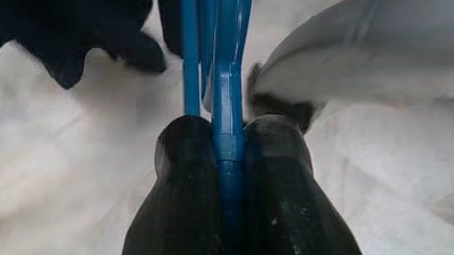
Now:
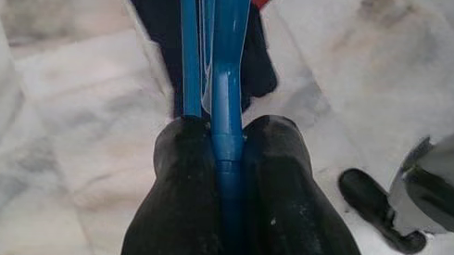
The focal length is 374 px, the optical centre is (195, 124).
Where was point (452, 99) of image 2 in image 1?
[284, 29]
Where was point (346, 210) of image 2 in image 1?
hidden
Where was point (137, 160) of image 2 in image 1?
[11, 174]
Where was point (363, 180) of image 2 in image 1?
hidden
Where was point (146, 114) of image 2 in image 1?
[6, 124]
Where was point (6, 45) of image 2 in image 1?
out of view
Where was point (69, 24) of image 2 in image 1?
out of view
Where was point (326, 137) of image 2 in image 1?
hidden
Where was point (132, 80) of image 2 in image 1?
out of view
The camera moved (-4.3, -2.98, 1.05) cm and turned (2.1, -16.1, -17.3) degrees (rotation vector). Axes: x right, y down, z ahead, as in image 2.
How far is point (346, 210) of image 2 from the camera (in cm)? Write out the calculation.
Same point in image 1: hidden, so can't triangulate
Depth ~ 70.7 cm
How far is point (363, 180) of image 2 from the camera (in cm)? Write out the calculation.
Same point in image 1: hidden, so can't triangulate
Depth ~ 70.2 cm
